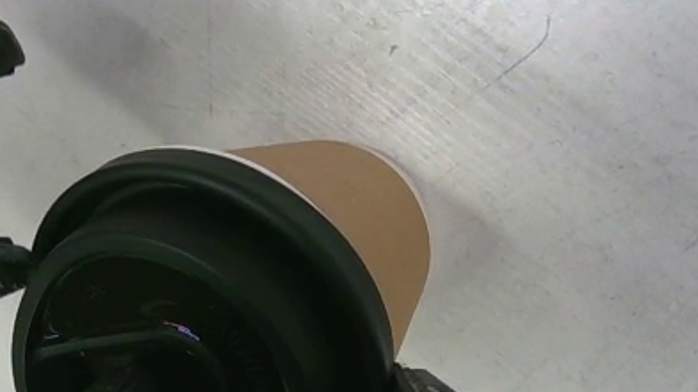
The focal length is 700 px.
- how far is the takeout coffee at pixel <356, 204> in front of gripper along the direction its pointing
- 4cm.
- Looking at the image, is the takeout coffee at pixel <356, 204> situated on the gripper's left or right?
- Right.
